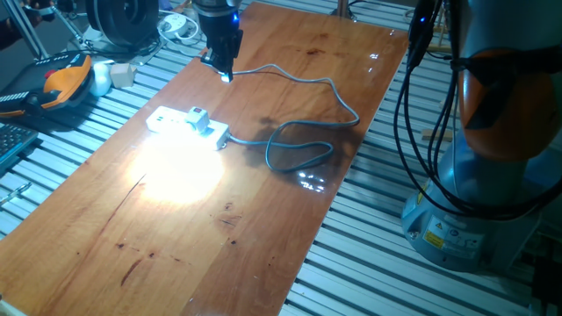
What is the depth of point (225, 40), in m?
0.791
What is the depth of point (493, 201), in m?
0.647
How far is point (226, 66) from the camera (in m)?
0.830
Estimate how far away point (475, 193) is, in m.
0.654
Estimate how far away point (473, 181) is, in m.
0.657
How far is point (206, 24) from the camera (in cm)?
74.2
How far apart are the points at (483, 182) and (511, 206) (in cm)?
6.0
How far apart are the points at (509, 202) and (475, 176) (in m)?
0.065
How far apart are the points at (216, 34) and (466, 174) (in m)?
0.504
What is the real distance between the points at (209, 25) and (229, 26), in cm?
3.7
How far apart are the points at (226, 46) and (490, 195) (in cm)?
54.0
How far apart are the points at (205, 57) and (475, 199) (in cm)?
54.2
